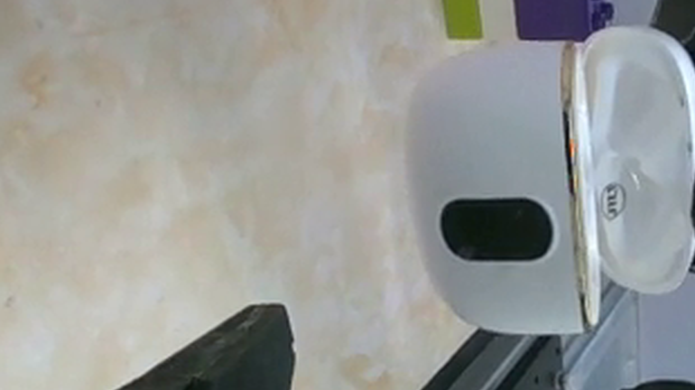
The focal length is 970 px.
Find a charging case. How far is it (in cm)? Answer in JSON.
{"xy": [557, 126], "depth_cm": 15.4}
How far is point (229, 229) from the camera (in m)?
0.357
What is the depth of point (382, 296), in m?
0.463
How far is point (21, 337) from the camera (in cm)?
27.5
